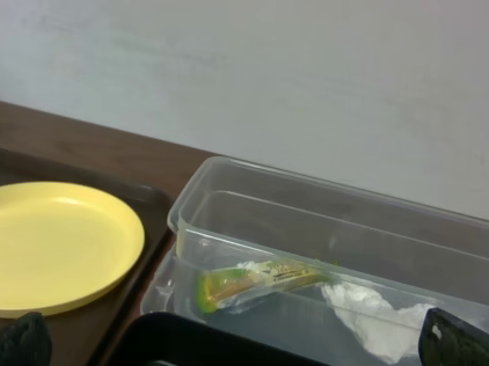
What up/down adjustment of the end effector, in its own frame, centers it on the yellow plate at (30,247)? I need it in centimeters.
down by 10.6 cm

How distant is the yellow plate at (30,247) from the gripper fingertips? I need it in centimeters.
31.0 cm

